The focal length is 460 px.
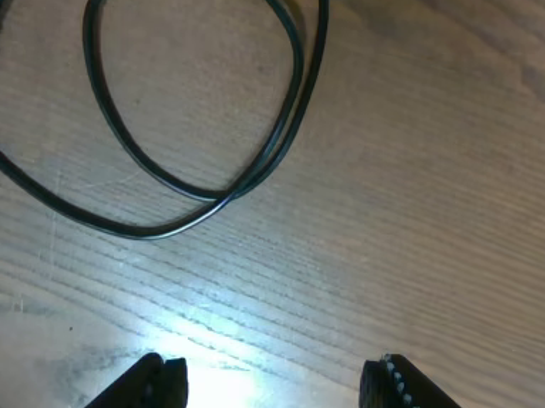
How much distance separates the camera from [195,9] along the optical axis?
21.0 cm

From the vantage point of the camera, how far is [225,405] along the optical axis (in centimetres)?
24.7

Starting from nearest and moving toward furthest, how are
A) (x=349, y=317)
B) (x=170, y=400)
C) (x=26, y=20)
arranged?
1. (x=170, y=400)
2. (x=26, y=20)
3. (x=349, y=317)

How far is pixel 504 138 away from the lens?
8.91 inches

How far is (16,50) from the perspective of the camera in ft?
0.690

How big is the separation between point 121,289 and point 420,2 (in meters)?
0.199

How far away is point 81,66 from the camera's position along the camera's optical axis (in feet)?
0.697

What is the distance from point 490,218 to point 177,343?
17.3 centimetres

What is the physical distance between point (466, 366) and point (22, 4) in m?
0.283

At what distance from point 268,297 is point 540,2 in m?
0.192

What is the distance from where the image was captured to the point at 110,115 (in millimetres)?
215

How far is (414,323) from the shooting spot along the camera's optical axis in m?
0.242

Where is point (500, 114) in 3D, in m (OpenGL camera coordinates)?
(0.111, 0.043, -0.224)

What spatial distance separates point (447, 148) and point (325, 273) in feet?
0.284

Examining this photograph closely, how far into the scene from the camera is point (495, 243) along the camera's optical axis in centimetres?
23.6

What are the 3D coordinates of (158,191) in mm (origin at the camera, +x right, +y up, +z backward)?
(-55, 6, -224)

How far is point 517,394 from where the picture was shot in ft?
0.828

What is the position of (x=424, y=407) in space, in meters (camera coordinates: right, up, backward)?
(0.024, -0.032, -0.070)

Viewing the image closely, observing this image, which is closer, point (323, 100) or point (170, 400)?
point (170, 400)

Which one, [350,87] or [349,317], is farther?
[349,317]

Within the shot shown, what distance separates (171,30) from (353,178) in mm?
109

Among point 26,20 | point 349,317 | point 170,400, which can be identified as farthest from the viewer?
point 349,317
